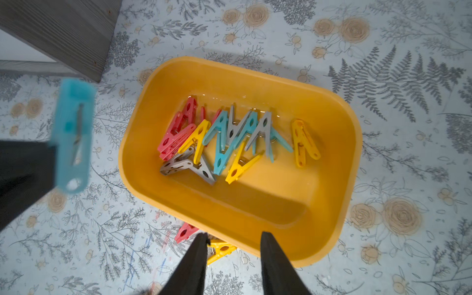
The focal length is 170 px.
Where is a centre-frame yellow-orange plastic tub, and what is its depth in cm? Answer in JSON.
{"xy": [289, 201], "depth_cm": 21.5}
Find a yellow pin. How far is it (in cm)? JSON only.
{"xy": [223, 248], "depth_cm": 21.3}
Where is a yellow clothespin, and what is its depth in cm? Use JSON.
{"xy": [303, 142], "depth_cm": 20.4}
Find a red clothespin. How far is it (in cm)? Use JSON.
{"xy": [187, 229], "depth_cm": 22.0}
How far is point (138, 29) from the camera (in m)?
0.309
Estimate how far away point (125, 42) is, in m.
0.309
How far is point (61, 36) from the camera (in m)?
0.246
